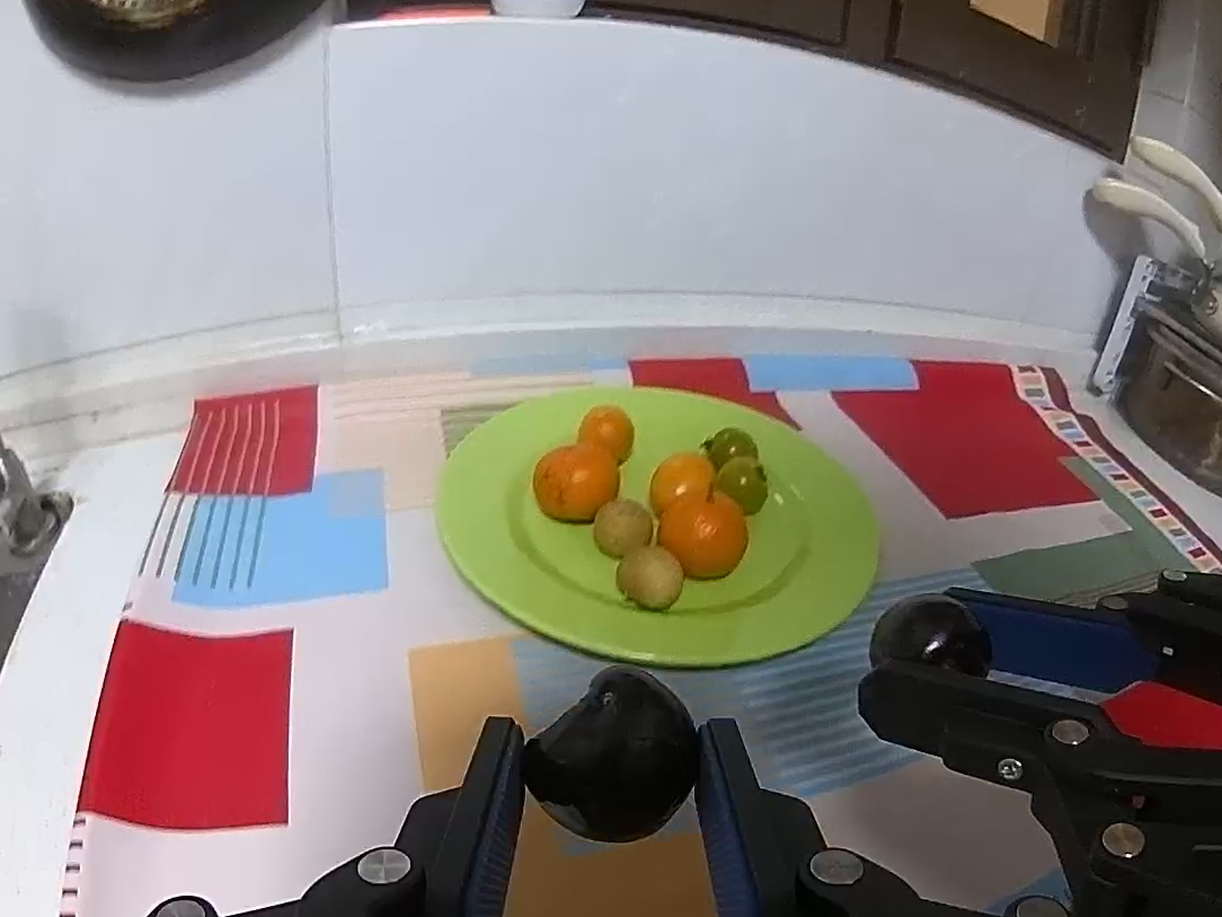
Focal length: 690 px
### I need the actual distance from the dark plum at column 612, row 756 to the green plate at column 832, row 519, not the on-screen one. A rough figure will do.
Approximately 265 mm

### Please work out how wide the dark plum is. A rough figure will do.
Approximately 30 mm

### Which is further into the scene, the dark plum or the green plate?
The green plate

